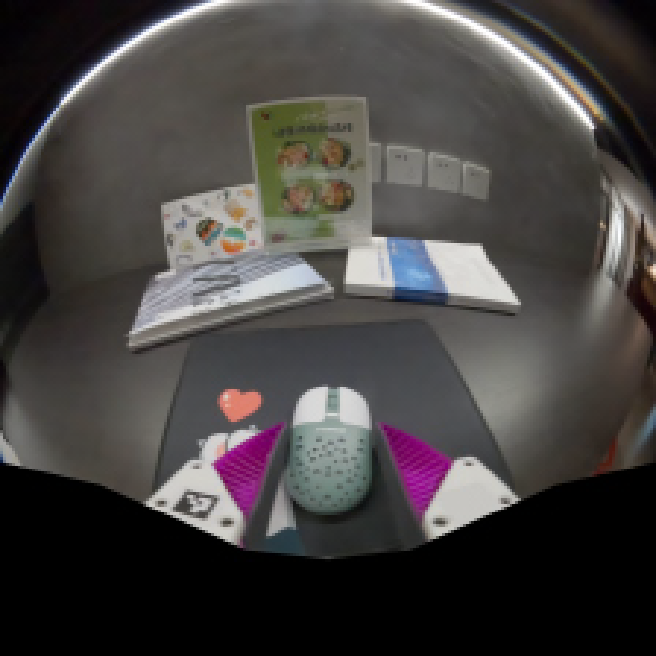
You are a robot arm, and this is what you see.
Question: Checking: how far is the spot at pixel 443,437 from my camera right now?
Answer: ~18.6 cm

Question: Is the spot at pixel 282,335 at a shallower depth than the spot at pixel 153,183?
Answer: yes

Question: whether the spot at pixel 461,153 is farther from the viewer than the spot at pixel 490,311
Answer: yes

Question: How far is the spot at pixel 124,326 from where the picture was taken?
Answer: ~31.2 cm

Question: So how far away from us is the spot at pixel 411,411 in this picture?
Answer: ~21.1 cm

